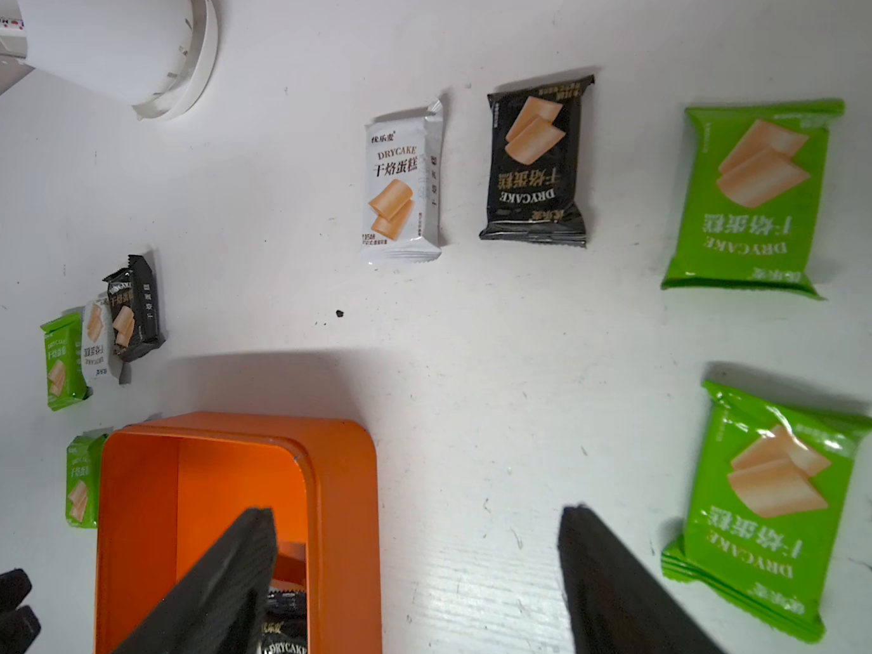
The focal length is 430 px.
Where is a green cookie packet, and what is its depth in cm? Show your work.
Pixel: (62, 332)
Edge pixels: (60, 318), (67, 405)
Span in the image = √((67 − 60)² + (405 − 318)²) = 87 px
True span ≈ 8.0 cm
Distance = focal length × true span ÷ span in the image = 430 × 8.0 ÷ 87 = 39.5 cm
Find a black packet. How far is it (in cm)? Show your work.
Pixel: (531, 192)
Edge pixels: (491, 154), (577, 160)
Span in the image = √((577 − 491)² + (160 − 154)²) = 86 px
True span ≈ 4.2 cm
Distance = focal length × true span ÷ span in the image = 430 × 4.2 ÷ 86 = 21.0 cm
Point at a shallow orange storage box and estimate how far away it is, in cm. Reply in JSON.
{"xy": [189, 470], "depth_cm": 32.8}
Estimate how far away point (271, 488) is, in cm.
29.0
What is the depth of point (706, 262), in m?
0.177
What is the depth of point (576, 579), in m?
0.086
